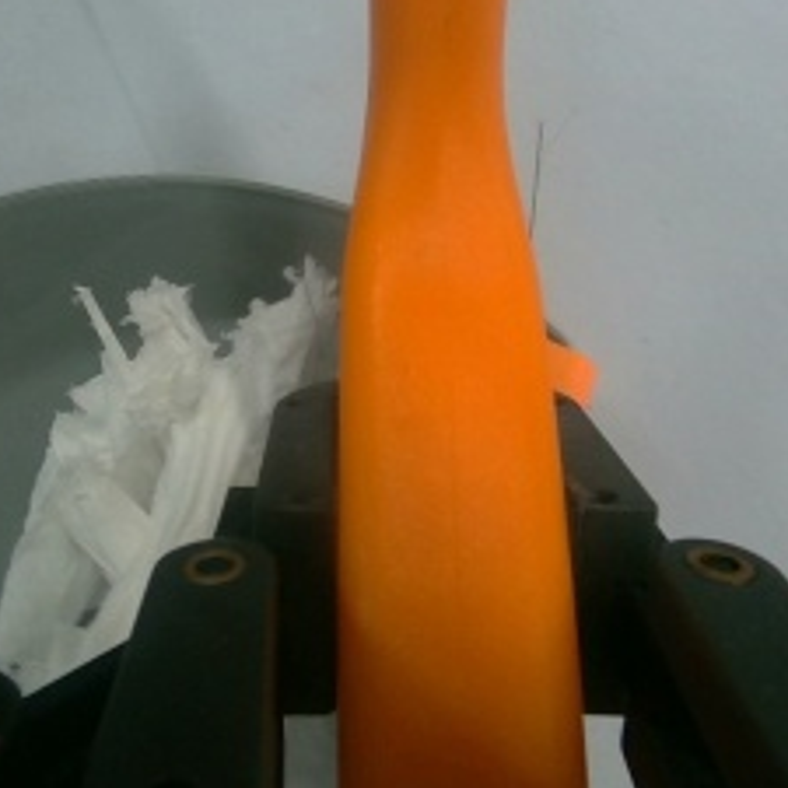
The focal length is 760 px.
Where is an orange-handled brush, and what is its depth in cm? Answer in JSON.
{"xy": [460, 670], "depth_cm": 6.8}
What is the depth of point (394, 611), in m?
0.071
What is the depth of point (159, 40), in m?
0.226
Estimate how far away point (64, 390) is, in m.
0.176
